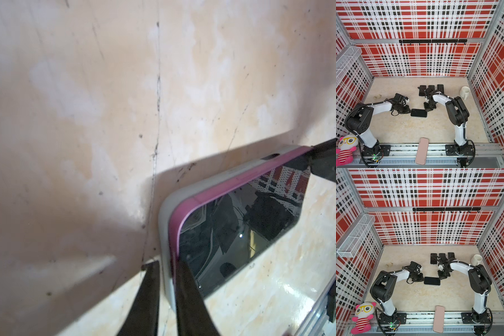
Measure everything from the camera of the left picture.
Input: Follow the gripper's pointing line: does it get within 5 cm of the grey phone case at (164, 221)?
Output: Yep.
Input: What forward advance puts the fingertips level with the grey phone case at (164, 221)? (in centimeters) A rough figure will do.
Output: 1 cm.
